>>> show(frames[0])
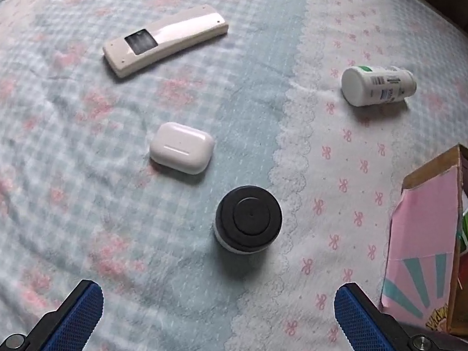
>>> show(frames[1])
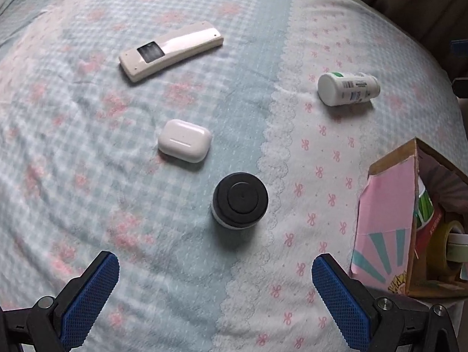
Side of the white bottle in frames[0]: right.
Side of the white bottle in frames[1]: right.
